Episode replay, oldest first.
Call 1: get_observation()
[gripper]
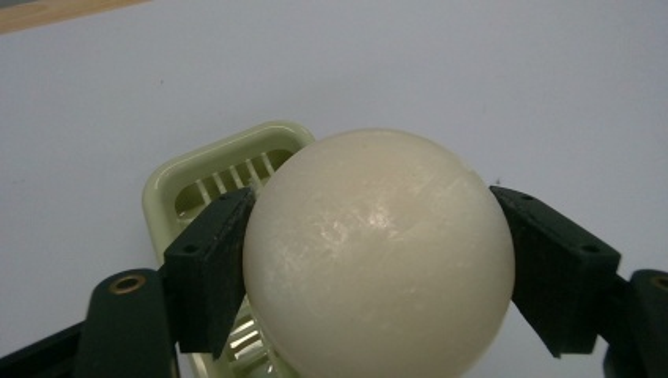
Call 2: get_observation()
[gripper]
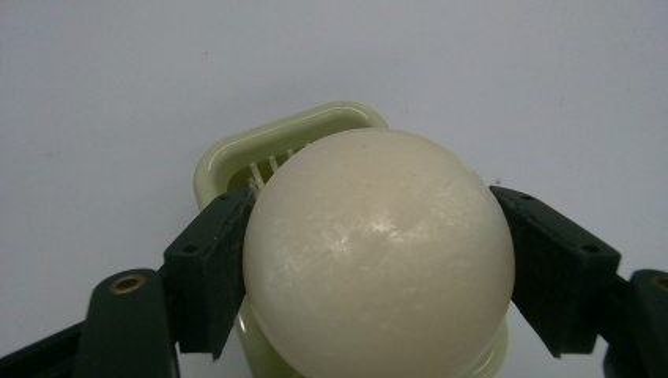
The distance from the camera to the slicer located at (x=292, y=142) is 151 millimetres.
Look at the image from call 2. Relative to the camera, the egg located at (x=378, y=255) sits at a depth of 69 millimetres.
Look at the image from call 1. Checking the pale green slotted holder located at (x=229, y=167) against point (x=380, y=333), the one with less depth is point (x=380, y=333).
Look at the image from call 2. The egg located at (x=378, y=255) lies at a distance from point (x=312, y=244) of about 14 millimetres.
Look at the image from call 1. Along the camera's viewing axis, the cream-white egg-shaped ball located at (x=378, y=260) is 68 millimetres out.
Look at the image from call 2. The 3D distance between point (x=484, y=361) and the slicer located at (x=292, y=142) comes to 110 millimetres.
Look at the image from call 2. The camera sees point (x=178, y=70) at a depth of 200 millimetres.
